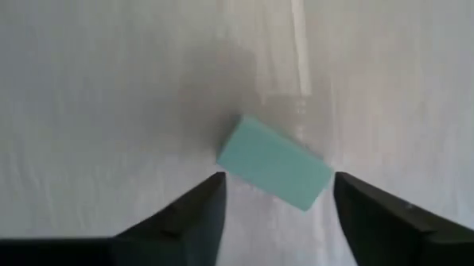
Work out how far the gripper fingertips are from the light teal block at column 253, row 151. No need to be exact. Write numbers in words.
Four centimetres

